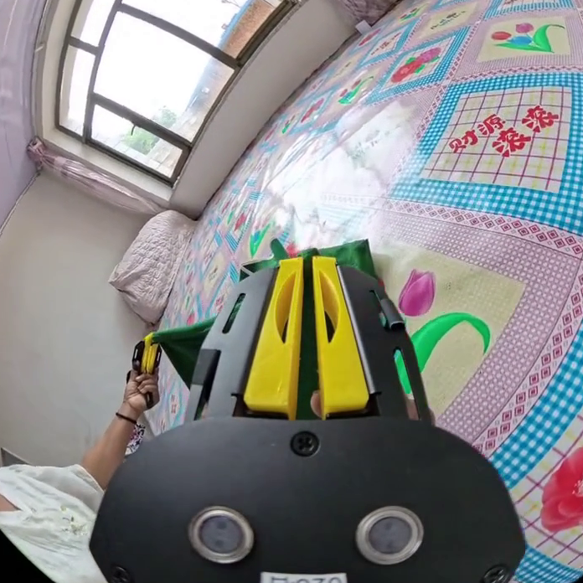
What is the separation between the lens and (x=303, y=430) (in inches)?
2.06

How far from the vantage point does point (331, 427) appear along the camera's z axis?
52 millimetres

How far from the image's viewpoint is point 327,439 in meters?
0.050

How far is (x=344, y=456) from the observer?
46mm
